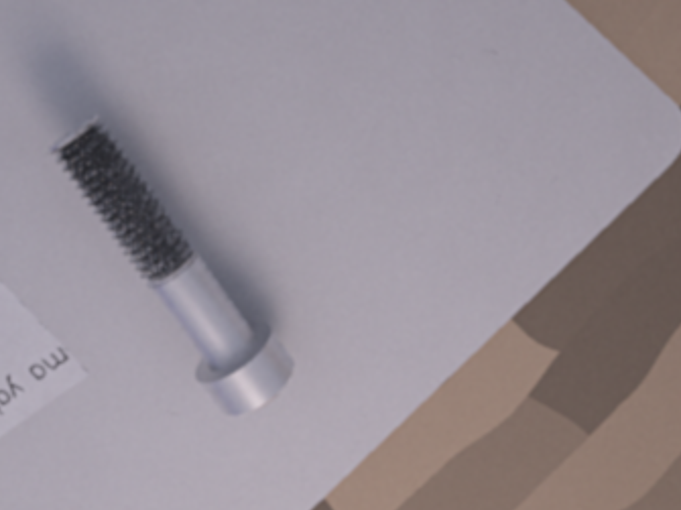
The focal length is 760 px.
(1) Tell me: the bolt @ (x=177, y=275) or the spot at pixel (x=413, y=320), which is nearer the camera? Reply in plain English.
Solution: The nearer one is the bolt @ (x=177, y=275).
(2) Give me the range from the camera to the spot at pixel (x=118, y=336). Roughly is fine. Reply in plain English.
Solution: 27 centimeters from the camera.
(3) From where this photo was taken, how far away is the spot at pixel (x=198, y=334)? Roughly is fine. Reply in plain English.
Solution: 24 centimeters.
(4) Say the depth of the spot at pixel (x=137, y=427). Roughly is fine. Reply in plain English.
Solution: Close to 28 centimeters.
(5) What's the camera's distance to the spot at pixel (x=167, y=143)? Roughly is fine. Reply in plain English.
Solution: Estimated at 24 centimeters.
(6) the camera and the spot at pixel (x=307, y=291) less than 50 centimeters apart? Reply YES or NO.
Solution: YES.
